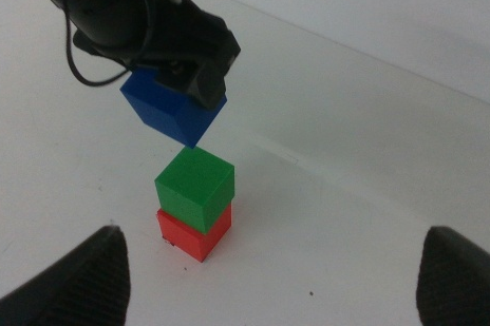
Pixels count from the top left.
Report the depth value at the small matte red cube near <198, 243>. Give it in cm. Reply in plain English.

About 43.7 centimetres.

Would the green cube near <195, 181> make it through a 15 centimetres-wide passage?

yes

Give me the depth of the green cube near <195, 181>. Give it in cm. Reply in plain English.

Roughly 40.2 centimetres from the viewpoint.

